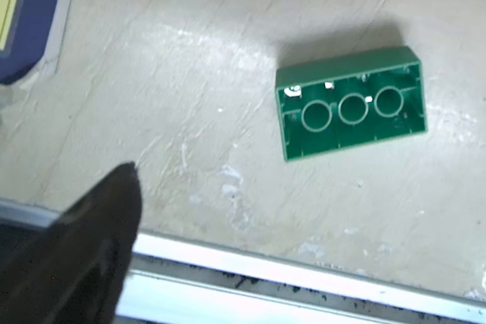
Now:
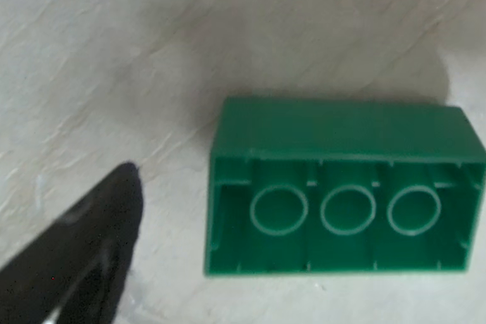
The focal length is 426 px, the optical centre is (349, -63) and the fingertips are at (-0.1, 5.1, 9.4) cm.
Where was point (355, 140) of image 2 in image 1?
[347, 68]
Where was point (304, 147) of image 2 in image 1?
[320, 77]
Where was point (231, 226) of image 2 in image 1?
[293, 130]
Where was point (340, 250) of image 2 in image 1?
[355, 133]
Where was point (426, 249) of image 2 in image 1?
[401, 123]
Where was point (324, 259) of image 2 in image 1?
[347, 140]
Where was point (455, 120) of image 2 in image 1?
[404, 51]
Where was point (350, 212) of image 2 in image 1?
[355, 110]
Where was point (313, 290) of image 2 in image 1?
[346, 159]
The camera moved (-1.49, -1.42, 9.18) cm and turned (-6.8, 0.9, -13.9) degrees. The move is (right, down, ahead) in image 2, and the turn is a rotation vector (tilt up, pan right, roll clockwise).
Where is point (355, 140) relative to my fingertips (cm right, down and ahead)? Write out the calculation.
Match in image 1: (347, 68)
Lens distortion: small
Without the rotation = (347, 68) rotated by (6.8, -0.9, 13.9) degrees = (316, 10)
Disparity in y = 10 - 140 = -130 px
Pixels from centre = 10 - (-63) = 73 px
Depth = (focal length * move down - pixels from centre * move ahead) / disparity = (426 * (-1.42) - 73 * 9.18) / (-130) = (-604.92 - 670.14) / (-130) = -1275.06 / (-130) = 9.8 cm
Right of the camera ≈ 0.1 cm
Down from the camera ≈ 4.4 cm
From the fingertips = (right, down, depth) - fingertips = (0.1, 4.4, 9.8) - (-0.1, 5.1, 9.4) = (0.2, -0.7, 0.4) cm
Between the fingers? maybe
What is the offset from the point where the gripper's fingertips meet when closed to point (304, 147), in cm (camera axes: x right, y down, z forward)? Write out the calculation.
Match in image 1: (320, 77)
Lens distortion: small
Without the rotation = (320, 77) rotated by (6.8, -0.9, 13.9) degrees = (288, 12)
Disparity in y = 12 - 147 = -135 px
Pixels from centre = 12 - (-63) = 75 px
Depth = (focal length * move down - pixels from centre * move ahead) / disparity = (426 * (-1.42) - 75 * 9.18) / (-135) = (-604.92 - 688.5) / (-135) = -1293.42 / (-135) = 9.6 cm
Right of the camera ≈ -1.0 cm
Down from the camera ≈ 4.4 cm
From the fingertips = (right, down, depth) - fingertips = (-1.0, 4.4, 9.6) - (-0.1, 5.1, 9.4) = (-0.9, -0.7, 0.2) cm
Between the fingers? yes
